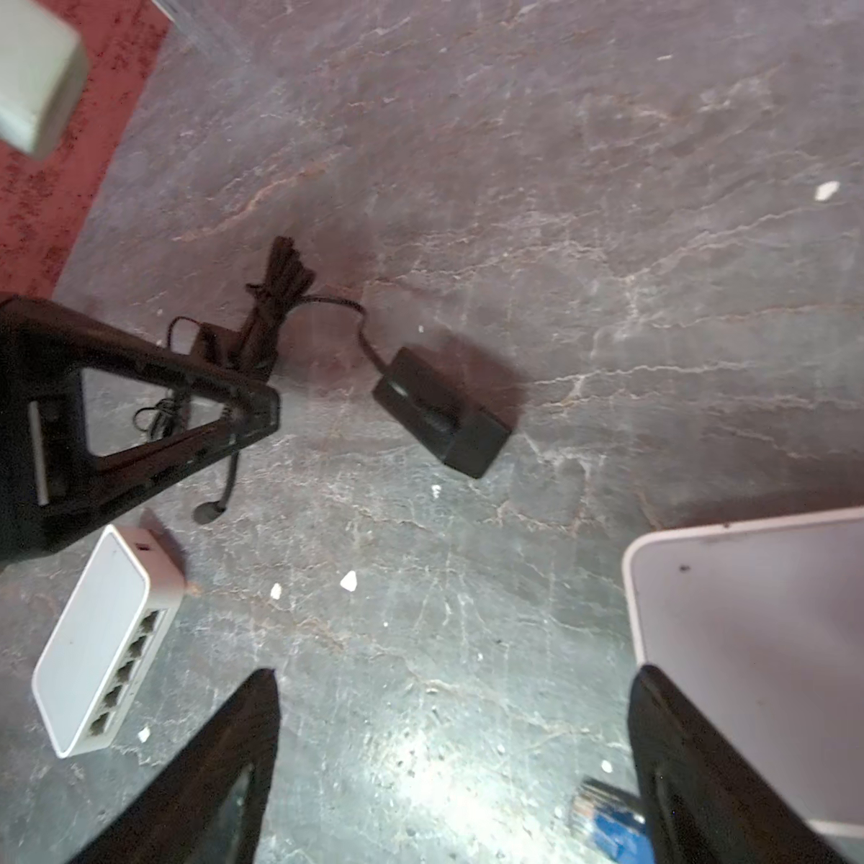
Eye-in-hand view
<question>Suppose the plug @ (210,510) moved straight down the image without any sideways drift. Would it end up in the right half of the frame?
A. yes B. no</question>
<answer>B.</answer>
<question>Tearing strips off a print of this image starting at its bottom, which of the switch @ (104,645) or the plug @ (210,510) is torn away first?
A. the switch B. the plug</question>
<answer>A.</answer>
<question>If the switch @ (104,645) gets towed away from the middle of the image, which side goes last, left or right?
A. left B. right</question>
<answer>B.</answer>
